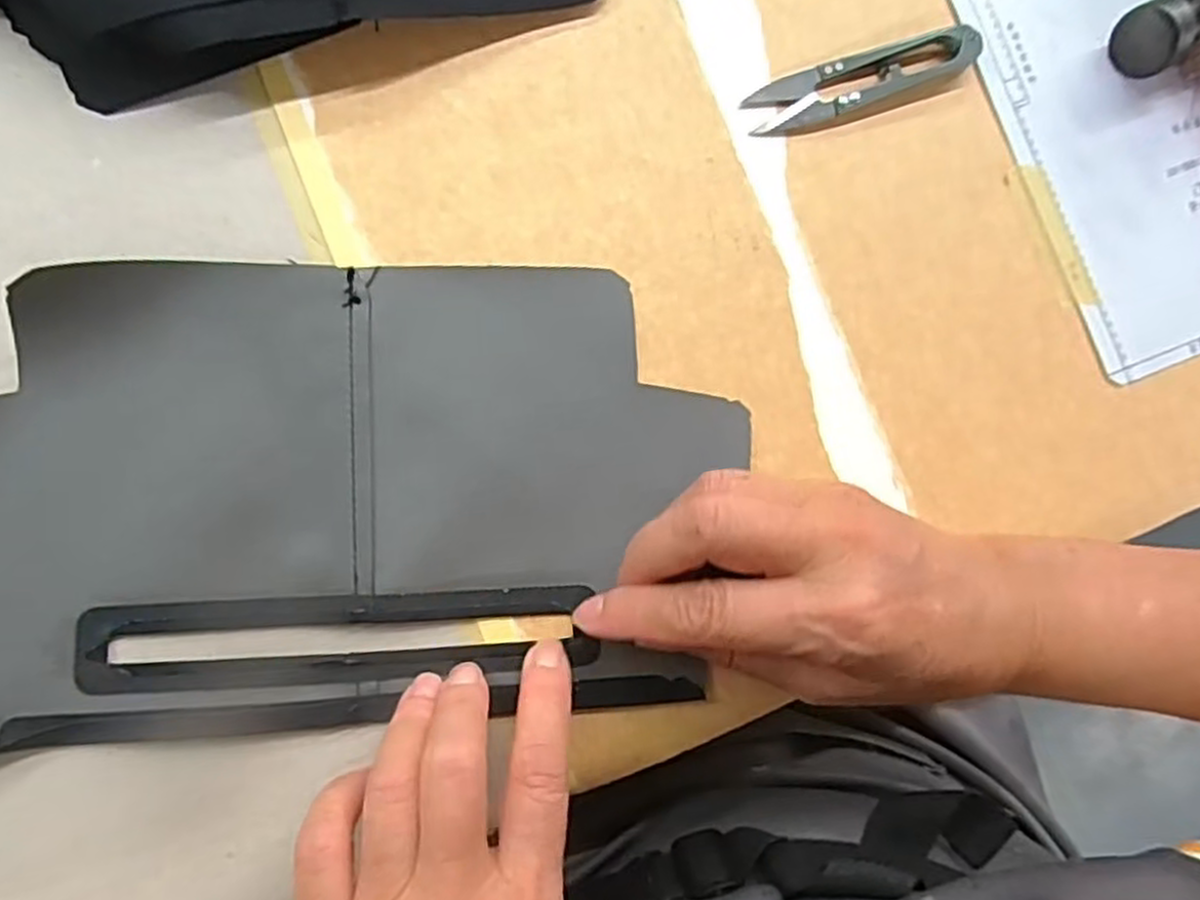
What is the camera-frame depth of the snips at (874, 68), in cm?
31.4
